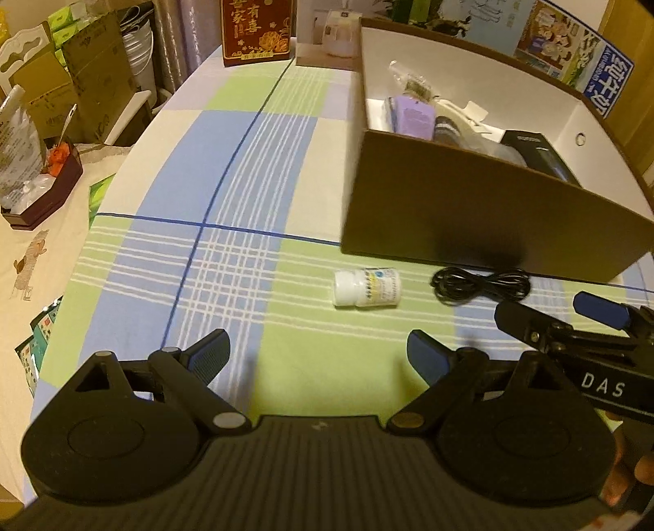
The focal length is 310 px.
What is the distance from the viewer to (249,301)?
0.716 ft

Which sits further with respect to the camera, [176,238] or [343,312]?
[176,238]

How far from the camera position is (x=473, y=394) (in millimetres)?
69

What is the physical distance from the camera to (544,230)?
184 mm

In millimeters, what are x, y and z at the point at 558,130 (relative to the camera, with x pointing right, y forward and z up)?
(364, 326, 196)

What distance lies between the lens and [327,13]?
31.8cm

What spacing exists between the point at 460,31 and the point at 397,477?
19.41 inches

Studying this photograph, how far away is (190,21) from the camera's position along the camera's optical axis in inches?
37.45

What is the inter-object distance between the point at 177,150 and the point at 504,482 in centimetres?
35.5

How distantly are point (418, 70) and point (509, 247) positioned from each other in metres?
0.246

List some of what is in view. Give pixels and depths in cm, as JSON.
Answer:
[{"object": "checked tablecloth", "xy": [229, 196], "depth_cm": 26.5}, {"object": "small white pill bottle", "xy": [366, 287], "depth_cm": 20.5}]

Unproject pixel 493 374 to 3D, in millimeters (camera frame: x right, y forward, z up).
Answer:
(54, 79, -36)

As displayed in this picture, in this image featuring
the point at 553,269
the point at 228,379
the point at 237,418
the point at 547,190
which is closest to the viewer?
the point at 237,418

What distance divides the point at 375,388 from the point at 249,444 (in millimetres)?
158

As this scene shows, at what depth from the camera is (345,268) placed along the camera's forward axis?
0.238 m

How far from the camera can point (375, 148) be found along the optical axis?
5.90 inches

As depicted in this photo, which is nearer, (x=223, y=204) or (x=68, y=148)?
(x=223, y=204)

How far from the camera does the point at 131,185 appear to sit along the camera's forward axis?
0.266 m
